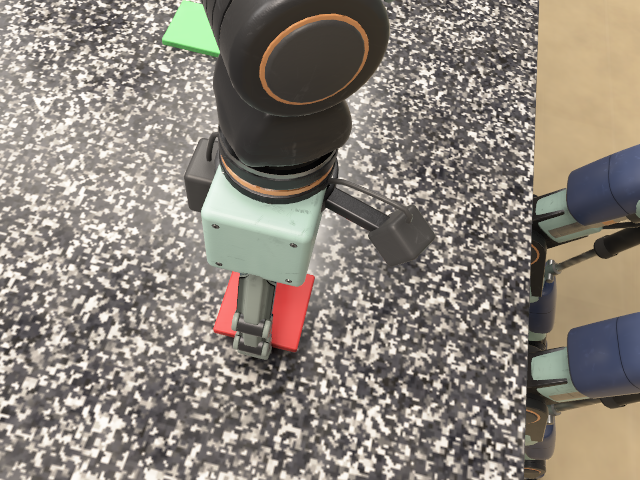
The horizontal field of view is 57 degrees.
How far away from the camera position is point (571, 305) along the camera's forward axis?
56.23 inches

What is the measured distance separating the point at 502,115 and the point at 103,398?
485 millimetres

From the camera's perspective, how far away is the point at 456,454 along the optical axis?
17.79 inches

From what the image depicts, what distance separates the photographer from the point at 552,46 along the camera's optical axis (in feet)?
6.266

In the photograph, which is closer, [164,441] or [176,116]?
[164,441]

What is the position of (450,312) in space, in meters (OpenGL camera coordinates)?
(0.114, -0.063, -0.513)

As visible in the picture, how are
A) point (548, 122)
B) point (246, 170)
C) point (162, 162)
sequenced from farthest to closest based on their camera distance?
1. point (548, 122)
2. point (162, 162)
3. point (246, 170)

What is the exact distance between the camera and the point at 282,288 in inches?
19.61

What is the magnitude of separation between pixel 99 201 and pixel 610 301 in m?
1.305

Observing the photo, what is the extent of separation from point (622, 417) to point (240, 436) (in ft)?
3.773

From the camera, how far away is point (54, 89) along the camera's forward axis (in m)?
0.592

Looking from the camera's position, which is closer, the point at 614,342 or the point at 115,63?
the point at 115,63

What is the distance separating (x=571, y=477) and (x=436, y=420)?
939mm

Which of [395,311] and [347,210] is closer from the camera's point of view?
[347,210]

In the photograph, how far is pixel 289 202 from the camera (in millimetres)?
308

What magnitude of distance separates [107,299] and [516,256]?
36.6 centimetres

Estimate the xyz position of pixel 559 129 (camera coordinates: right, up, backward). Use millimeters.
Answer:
(702, 324, -1724)

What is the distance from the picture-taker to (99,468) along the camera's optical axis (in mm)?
420

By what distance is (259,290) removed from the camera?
14.52 inches

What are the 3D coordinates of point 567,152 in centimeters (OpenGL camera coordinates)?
(70.7, 25.0, -168.1)

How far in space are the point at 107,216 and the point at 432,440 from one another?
33.5cm

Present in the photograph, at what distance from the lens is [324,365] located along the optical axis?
476mm

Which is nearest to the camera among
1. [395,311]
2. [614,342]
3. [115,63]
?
[395,311]
